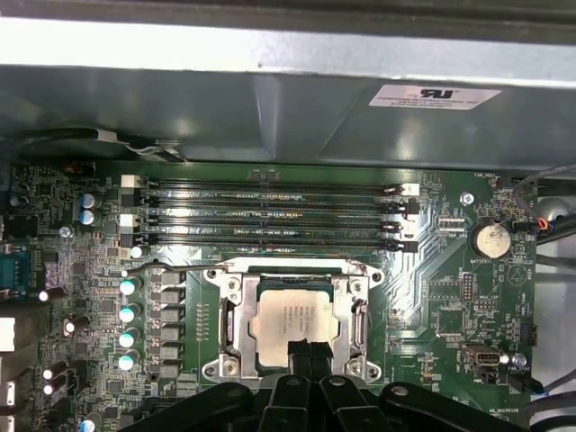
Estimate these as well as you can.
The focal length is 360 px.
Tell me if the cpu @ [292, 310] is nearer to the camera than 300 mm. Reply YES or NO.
YES
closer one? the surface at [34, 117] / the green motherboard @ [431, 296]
the surface at [34, 117]
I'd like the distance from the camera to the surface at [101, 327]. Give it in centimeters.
around 20.1 cm
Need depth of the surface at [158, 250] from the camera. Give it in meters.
around 0.202 m
